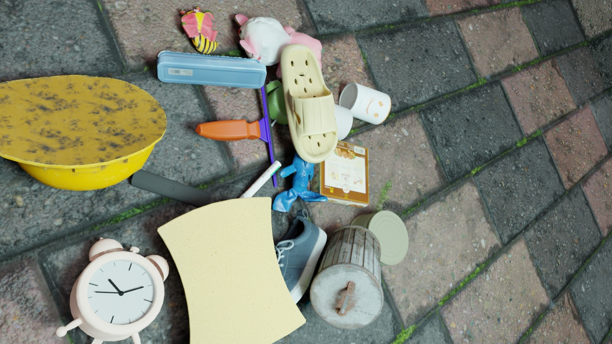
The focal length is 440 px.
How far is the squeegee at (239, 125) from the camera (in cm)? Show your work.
Edges: (195, 128), (270, 128)
Real span across the view: about 15.3 cm
Span in pixels = 270 - 195 = 75 px
Distance from the camera = focal length * real span / span in pixels = 440 * 15.3 / 75 = 89.8 cm
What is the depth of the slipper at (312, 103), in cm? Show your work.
Edges: (301, 44), (318, 163)
Real span across the view: about 25.0 cm
Span in pixels = sqrt((318 - 301)^2 + (163 - 44)^2) = 120 px
Distance from the camera = focal length * real span / span in pixels = 440 * 25.0 / 120 = 91.7 cm
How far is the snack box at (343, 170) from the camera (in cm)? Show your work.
Edges: (343, 141), (343, 204)
Real span across the view: about 14.8 cm
Span in pixels = 204 - 141 = 63 px
Distance from the camera = focal length * real span / span in pixels = 440 * 14.8 / 63 = 103.4 cm
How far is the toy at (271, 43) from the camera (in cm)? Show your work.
Edges: (239, 38), (322, 47)
Real span across the view: about 18.8 cm
Span in pixels = sqrt((322 - 239)^2 + (47 - 38)^2) = 83 px
Distance from the camera = focal length * real span / span in pixels = 440 * 18.8 / 83 = 99.7 cm
